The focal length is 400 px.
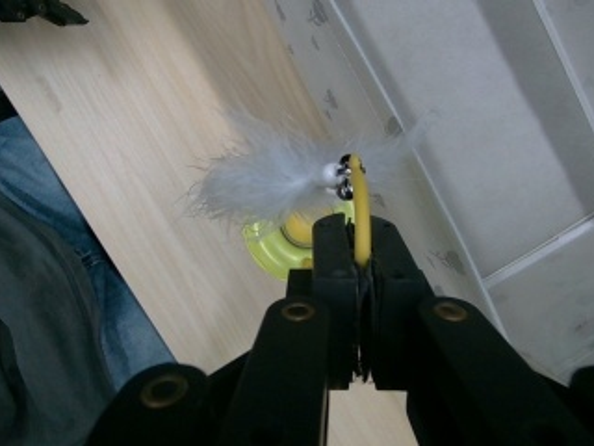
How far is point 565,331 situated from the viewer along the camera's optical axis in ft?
1.05

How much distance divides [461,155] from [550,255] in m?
0.15

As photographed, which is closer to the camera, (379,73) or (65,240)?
(379,73)

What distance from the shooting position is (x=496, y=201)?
17.45 inches

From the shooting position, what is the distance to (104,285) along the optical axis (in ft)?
1.58

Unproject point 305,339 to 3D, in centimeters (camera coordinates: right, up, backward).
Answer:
(0.1, -1.9, -6.6)

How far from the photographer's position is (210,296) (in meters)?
0.44

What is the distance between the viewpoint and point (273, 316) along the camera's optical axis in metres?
0.07

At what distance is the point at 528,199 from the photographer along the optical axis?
44.4 centimetres

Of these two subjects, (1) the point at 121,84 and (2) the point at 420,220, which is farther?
(1) the point at 121,84

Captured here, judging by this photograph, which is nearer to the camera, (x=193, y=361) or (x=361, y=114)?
(x=361, y=114)

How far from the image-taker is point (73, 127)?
423 mm

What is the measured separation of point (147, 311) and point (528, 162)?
45.0 centimetres

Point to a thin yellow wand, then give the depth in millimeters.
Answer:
[361,227], 99 millimeters

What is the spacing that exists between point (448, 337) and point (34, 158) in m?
0.50

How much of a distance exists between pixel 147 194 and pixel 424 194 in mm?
296

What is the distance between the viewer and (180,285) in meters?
0.44

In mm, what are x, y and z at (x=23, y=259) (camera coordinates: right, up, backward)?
(-274, -36, -415)
